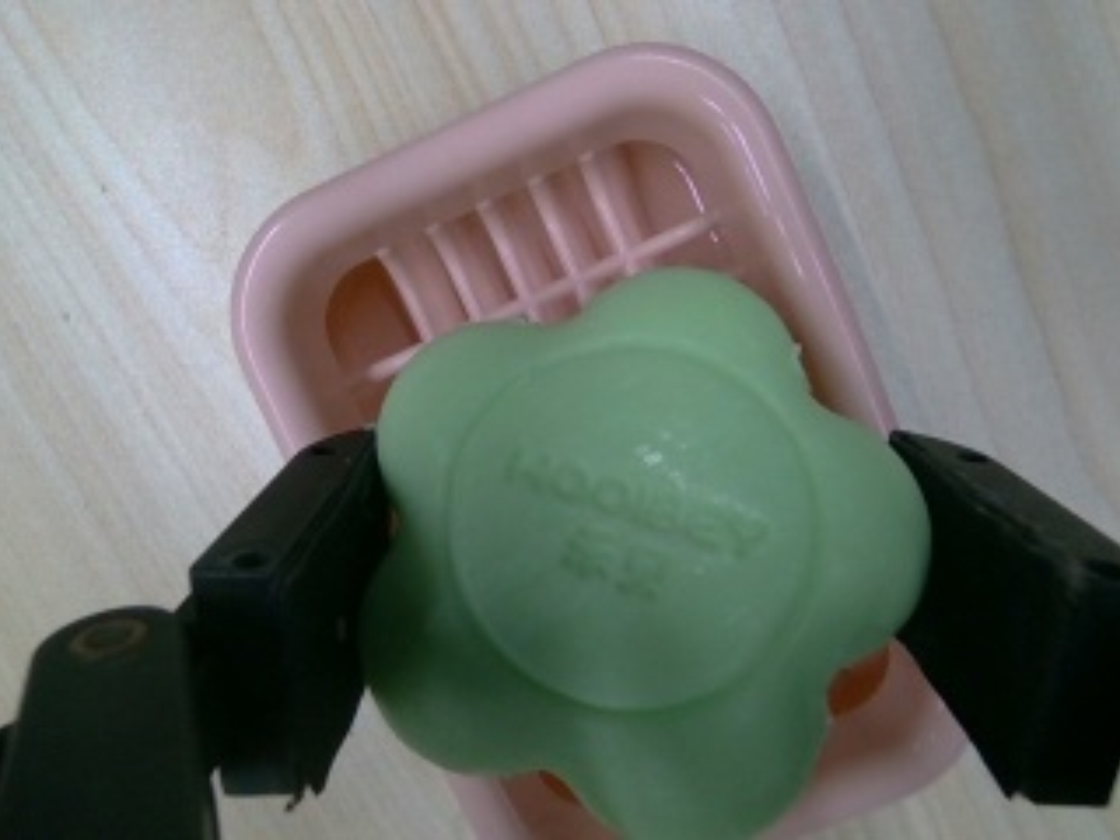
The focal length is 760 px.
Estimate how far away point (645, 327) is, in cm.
7.1
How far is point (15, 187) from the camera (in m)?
0.144
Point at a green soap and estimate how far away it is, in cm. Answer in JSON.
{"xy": [656, 561], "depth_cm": 6.4}
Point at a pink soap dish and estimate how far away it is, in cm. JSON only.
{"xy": [614, 176], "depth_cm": 13.3}
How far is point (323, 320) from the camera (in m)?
0.119
